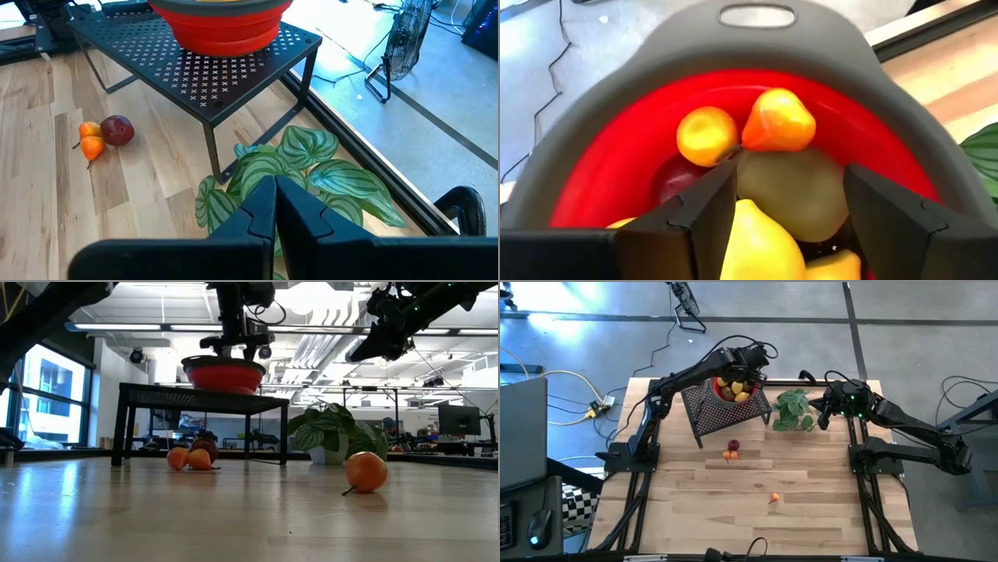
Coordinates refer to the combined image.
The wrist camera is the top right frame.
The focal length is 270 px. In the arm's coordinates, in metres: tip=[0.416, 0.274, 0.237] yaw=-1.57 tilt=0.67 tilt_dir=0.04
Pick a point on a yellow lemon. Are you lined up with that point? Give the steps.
Yellow lemon: at (760, 246)
Going straight down, the gripper lands at: (788, 185)
Error right in the picture ~ -0.013 m
Error up in the picture ~ -0.027 m
Picture right, in the arm's axes = (cos(yaw), sin(yaw)) = (cos(-1.57), sin(-1.57)) = (0.001, -1.000)
Picture up, in the arm's axes = (-sin(yaw), cos(yaw)) = (1.000, 0.001)
Move = error right * picture right + error up * picture up = -0.013 * (0.001, -1.000) + (-0.027) * (1.000, 0.001) = (-0.027, 0.013) m
Goal = tip + move = (0.416, 0.274) + (-0.027, 0.013) = (0.389, 0.287) m
Distance to move = sqrt((-0.027)**2 + 0.013**2) = 0.030 m
Lined up (within 0.02 m)? 0.030 >= 0.02, so no
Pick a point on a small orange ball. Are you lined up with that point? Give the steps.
Small orange ball: at (705, 135)
Going straight down, the gripper lands at: (788, 185)
Error right in the picture ~ -0.040 m
Error up in the picture ~ 0.023 m
Picture right, in the arm's axes = (cos(yaw), sin(yaw)) = (cos(-1.57), sin(-1.57)) = (0.001, -1.000)
Picture up, in the arm's axes = (-sin(yaw), cos(yaw)) = (1.000, 0.001)
Move = error right * picture right + error up * picture up = -0.040 * (0.001, -1.000) + 0.023 * (1.000, 0.001) = (0.023, 0.040) m
Goal = tip + move = (0.416, 0.274) + (0.023, 0.040) = (0.439, 0.314) m
Distance to move = sqrt(0.023**2 + 0.040**2) = 0.046 m
Lined up (within 0.02 m)? 0.046 >= 0.02, so no
